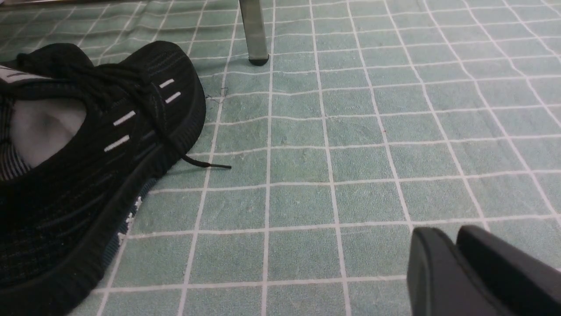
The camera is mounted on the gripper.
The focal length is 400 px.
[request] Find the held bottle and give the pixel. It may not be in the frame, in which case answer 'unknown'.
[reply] unknown
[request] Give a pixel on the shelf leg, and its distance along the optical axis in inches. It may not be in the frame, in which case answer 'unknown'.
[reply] column 253, row 30, 15.6 in
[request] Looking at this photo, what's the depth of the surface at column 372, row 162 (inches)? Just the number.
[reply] 12.2
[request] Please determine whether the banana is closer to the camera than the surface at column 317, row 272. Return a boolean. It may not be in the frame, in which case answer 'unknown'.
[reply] unknown
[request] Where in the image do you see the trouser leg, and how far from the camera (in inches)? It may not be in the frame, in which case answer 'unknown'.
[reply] unknown
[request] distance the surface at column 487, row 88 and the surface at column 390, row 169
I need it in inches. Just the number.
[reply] 5.7
